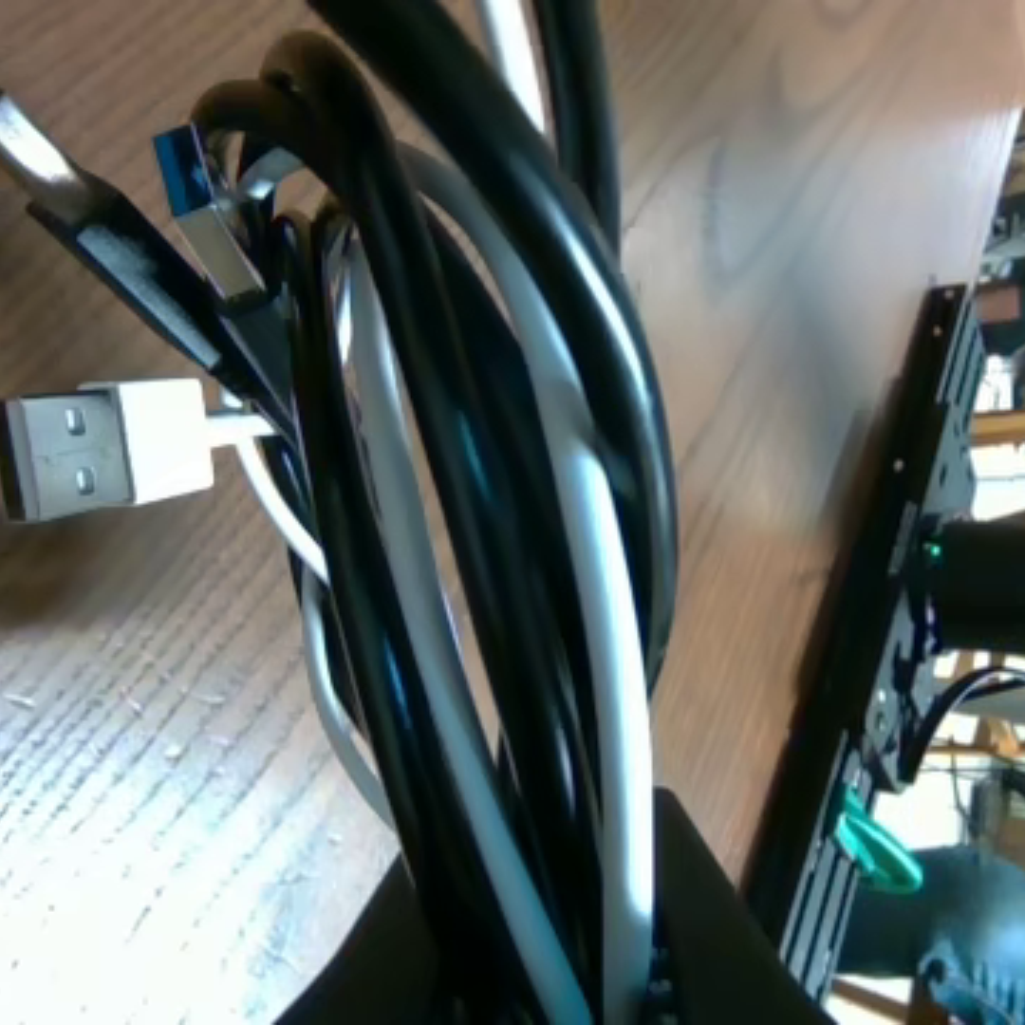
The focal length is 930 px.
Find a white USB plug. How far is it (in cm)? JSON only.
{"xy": [101, 451], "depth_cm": 12.2}
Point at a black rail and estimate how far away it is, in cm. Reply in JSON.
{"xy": [895, 570], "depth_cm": 42.8}
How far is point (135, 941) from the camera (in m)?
0.166
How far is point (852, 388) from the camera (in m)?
0.456
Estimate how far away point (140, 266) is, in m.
0.117
